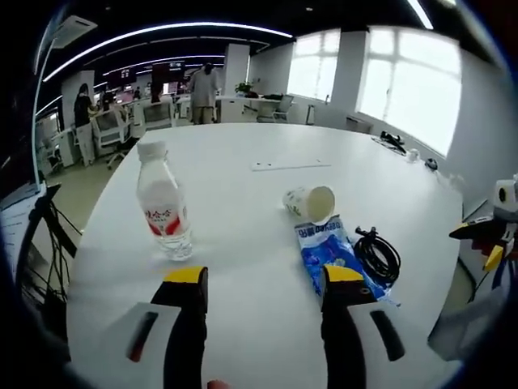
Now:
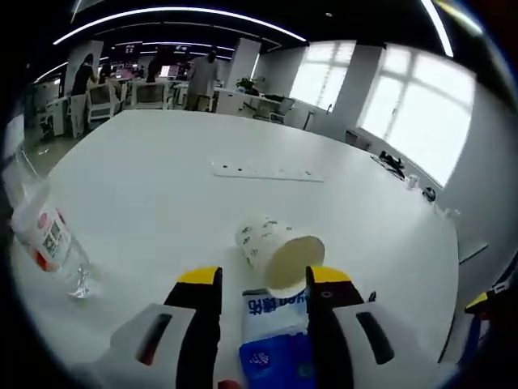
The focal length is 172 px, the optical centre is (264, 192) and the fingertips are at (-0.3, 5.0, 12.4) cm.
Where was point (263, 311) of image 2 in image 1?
[308, 235]
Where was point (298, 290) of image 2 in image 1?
[326, 220]
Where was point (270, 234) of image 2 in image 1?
[305, 189]
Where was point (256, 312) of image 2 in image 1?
[304, 236]
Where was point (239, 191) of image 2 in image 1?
[274, 178]
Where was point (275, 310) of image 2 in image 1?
[314, 235]
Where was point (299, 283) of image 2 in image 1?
[327, 216]
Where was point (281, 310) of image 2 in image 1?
[318, 234]
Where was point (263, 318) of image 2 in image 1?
[309, 239]
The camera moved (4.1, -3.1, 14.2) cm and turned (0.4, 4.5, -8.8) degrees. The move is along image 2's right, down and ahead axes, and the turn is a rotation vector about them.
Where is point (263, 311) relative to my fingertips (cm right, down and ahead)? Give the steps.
In image 1: (308, 235)
Lens distortion: too large to triangulate
Depth ≈ 13.6 cm
Right of the camera ≈ -0.1 cm
Down from the camera ≈ 11.4 cm
From the fingertips = (right, down, depth) - fingertips = (-0.1, 11.4, 13.6) - (-0.3, 5.0, 12.4) = (0.2, 6.4, 1.2) cm
Is that point where the fingertips would close? no
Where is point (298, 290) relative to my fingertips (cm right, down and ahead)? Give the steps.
In image 1: (326, 220)
Lens distortion: too large to triangulate
Depth ≈ 15.0 cm
Right of the camera ≈ 3.4 cm
Down from the camera ≈ 9.9 cm
From the fingertips = (right, down, depth) - fingertips = (3.4, 9.9, 15.0) - (-0.3, 5.0, 12.4) = (3.7, 4.9, 2.6) cm
Is that point where the fingertips would close? no
